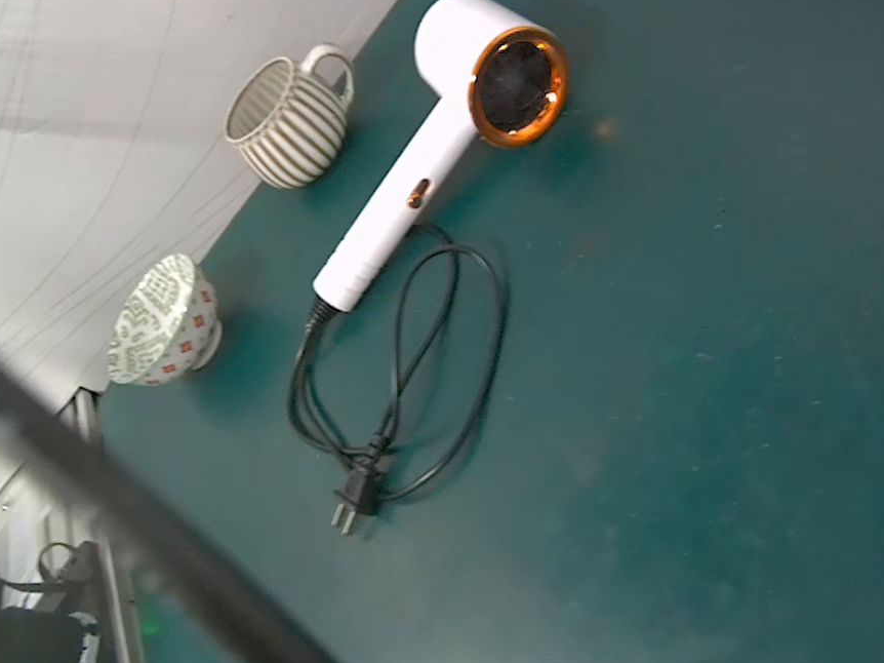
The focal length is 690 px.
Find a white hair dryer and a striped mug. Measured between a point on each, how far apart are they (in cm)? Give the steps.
White hair dryer: at (422, 159), depth: about 51.3 cm
Striped mug: at (288, 133), depth: about 62.1 cm
Offset across the image: about 13.5 cm
Depth offset = 62.1 - 51.3 = 10.8 cm
Distance = sqrt(offset across the image^2 + depth offset^2) = sqrt(13.5^2 + 10.8^2) = 17.3 cm
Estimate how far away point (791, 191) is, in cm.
36.4
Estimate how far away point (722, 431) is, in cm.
33.0
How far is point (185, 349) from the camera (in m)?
0.595
